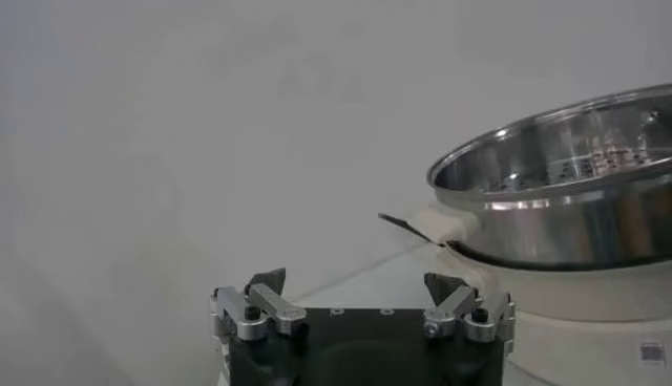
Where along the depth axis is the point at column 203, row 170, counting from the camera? about 0.642 meters
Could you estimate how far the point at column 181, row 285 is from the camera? about 0.650 meters
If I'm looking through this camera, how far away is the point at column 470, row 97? about 0.707 meters
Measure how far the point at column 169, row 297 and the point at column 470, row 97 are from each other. about 0.711 meters
